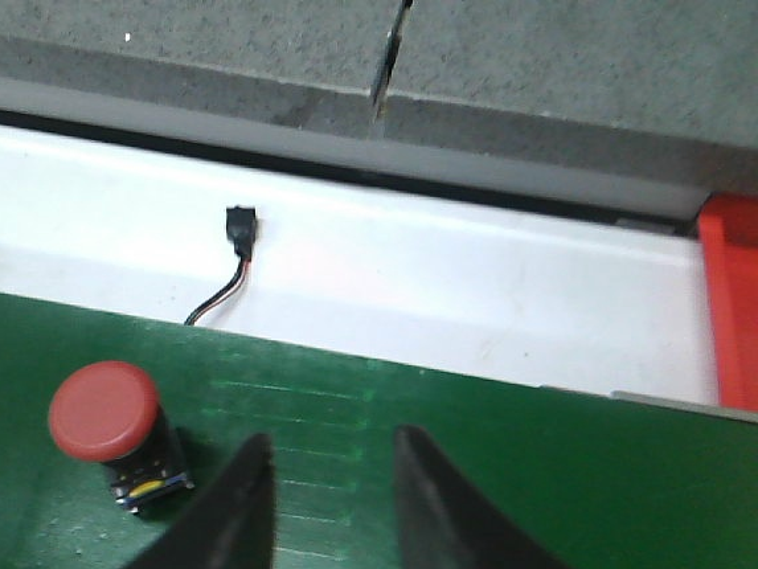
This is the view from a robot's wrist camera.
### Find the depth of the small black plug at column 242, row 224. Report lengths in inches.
17 in.

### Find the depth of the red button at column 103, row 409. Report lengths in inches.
9 in.

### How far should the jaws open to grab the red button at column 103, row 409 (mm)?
38 mm.

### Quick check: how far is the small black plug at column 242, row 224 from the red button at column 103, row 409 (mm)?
222 mm.

